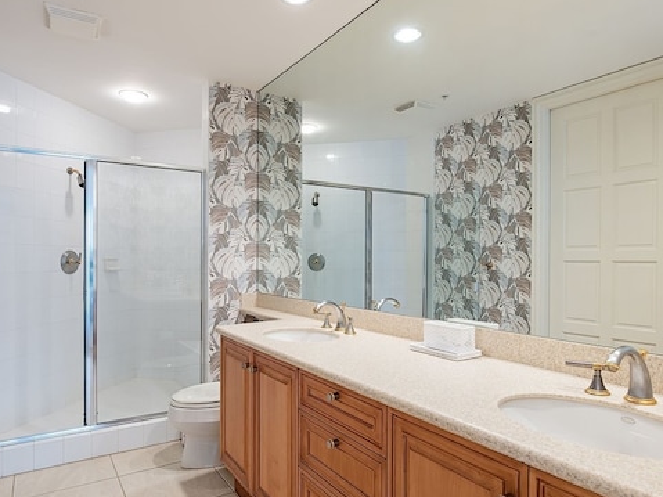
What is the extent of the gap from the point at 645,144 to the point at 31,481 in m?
3.00

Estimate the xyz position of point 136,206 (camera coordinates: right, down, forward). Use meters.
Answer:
(-1.31, -0.28, 2.92)

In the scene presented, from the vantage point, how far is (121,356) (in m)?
2.94

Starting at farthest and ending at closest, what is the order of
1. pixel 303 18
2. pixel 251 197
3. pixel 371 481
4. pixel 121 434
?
pixel 251 197, pixel 121 434, pixel 303 18, pixel 371 481

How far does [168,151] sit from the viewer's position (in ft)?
14.1

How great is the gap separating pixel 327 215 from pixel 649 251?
5.61 feet

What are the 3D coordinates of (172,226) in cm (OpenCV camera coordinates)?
(-109, -15, 300)

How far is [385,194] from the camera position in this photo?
7.20ft

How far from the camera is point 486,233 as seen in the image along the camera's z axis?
1661 millimetres

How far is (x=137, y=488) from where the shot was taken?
2163mm

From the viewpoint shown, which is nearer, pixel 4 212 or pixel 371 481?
pixel 371 481

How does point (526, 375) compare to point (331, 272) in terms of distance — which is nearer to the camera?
point (526, 375)

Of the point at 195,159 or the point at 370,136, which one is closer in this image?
the point at 370,136

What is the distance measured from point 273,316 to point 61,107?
2.35 meters

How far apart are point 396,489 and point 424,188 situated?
1.22m

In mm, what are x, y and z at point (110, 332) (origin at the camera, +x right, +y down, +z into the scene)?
(-1465, 559, 2862)

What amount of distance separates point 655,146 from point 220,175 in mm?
2404

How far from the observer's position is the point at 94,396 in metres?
2.67

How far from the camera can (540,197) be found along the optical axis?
1.48m

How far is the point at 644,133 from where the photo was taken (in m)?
1.22

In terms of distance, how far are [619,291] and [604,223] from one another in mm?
197

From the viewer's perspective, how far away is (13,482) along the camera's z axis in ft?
7.23

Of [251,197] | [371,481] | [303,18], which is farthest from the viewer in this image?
[251,197]
